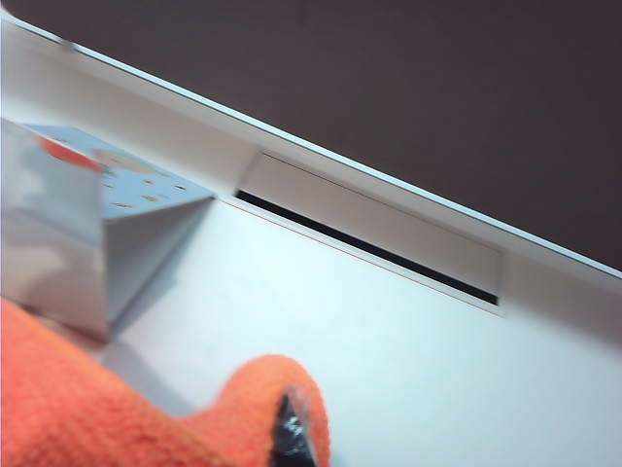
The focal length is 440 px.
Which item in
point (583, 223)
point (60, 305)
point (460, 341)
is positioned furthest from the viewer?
point (583, 223)

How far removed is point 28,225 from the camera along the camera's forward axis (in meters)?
0.316

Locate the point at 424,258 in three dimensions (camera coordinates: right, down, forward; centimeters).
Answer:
(14.4, 3.5, 58.9)

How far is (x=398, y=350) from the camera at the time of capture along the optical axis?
1.640ft

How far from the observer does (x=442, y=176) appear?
23.87 inches

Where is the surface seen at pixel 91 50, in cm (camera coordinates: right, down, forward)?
(-31.2, -25.2, 61.6)

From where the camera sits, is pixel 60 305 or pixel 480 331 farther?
pixel 480 331

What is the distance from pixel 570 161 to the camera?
53.7 cm

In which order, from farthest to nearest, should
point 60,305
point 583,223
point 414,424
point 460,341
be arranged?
point 583,223 > point 460,341 > point 414,424 > point 60,305

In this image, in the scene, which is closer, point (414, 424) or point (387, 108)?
point (414, 424)

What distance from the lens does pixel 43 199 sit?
0.291 metres

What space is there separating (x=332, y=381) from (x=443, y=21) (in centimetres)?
38.9

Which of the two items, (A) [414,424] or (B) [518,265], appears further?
(B) [518,265]

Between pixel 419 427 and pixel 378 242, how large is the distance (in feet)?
0.746

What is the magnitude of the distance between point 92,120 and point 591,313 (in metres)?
0.718

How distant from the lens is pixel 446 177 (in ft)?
1.987

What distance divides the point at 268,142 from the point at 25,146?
0.397 m

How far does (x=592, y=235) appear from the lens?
61.3 centimetres

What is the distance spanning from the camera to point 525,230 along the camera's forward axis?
2.097 feet

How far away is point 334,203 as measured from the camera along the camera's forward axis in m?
0.603

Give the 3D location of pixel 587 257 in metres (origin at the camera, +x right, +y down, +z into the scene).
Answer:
(0.393, 0.037, 0.645)

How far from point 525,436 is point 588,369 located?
14.7 centimetres

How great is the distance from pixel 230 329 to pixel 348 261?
17.2 cm
